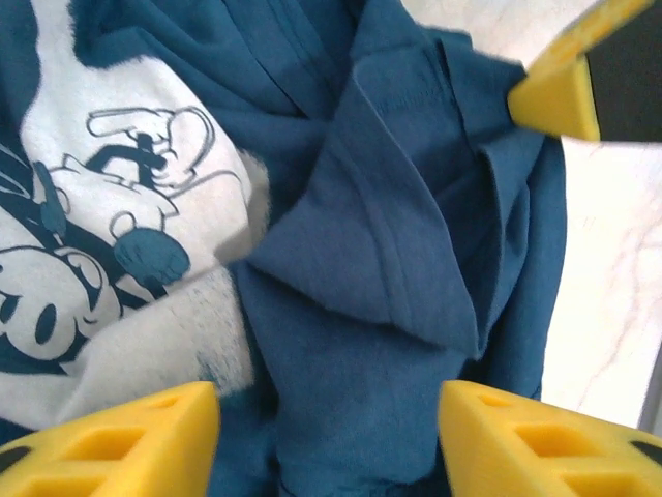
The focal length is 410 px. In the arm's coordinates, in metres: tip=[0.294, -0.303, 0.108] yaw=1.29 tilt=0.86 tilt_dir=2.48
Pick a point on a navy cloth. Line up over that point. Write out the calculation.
Navy cloth: at (403, 273)
Where the gripper would land: (268, 399)
Gap right in the picture ≈ 0.034 m
Gap up in the picture ≈ 0.038 m
Picture right, in the arm's axes = (cos(yaw), sin(yaw)) = (cos(1.29), sin(1.29)) = (0.277, 0.961)
Picture up, in the arm's axes = (-sin(yaw), cos(yaw)) = (-0.961, 0.277)
Move = gap right × picture right + gap up × picture up = 0.034 × (0.277, 0.961) + 0.038 × (-0.961, 0.277) = (-0.027, 0.043) m
New position = tip + move = (0.294, -0.303) + (-0.027, 0.043) = (0.267, -0.260) m
Length of the move = √((-0.027)² + 0.043²) = 0.051 m
Lined up before the move (within 0.02 m)? 0.051 ≥ 0.02, so no
